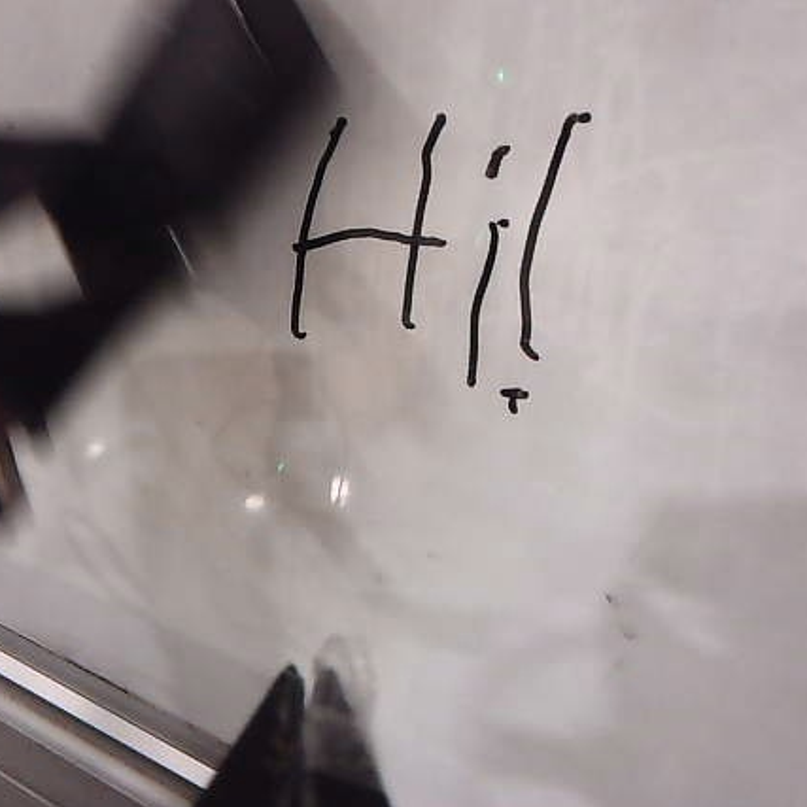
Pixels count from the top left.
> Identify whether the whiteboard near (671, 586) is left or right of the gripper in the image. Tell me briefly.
Right for the whiteboard.
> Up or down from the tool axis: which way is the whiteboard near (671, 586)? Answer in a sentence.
Go down.
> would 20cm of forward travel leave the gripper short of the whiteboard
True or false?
False
